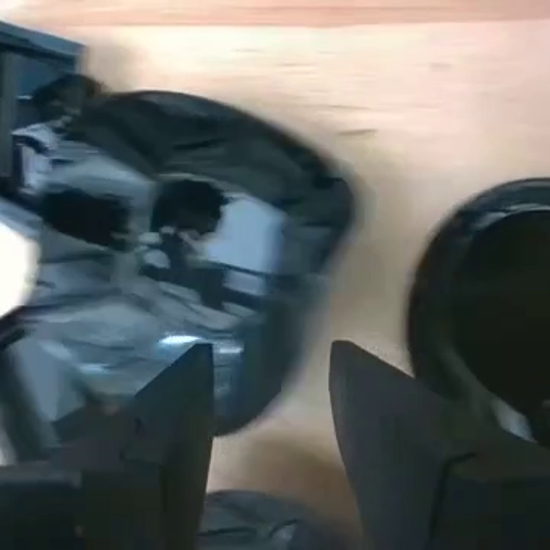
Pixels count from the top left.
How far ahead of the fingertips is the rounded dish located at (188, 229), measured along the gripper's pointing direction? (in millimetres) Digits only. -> 14
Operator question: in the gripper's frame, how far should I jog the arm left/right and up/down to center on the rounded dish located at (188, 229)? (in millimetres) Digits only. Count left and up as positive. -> (20, 26)
